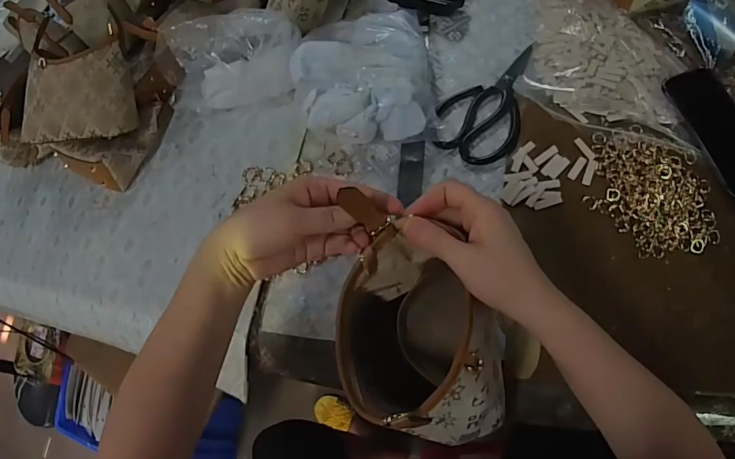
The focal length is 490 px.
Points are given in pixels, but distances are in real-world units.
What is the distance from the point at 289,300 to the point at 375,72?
277mm

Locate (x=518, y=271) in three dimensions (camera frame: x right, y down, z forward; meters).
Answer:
(0.108, 0.029, 0.335)

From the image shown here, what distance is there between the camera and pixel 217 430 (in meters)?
1.247

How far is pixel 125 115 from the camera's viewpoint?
62.6 centimetres

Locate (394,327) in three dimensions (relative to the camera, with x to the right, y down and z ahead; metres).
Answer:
(0.024, 0.087, 0.422)

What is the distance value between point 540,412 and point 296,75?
0.467 meters

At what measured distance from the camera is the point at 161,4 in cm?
73.5

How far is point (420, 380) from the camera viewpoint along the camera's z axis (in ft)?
1.260

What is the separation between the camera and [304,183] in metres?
0.390

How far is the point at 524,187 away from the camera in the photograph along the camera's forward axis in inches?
19.73

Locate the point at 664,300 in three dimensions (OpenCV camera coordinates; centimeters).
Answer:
(29.7, 6.4, 41.6)

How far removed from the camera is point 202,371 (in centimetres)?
33.9

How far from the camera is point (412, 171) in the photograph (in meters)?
0.555

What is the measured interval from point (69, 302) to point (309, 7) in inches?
22.27

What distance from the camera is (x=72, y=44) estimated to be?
69.2 cm

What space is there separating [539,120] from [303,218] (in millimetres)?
317
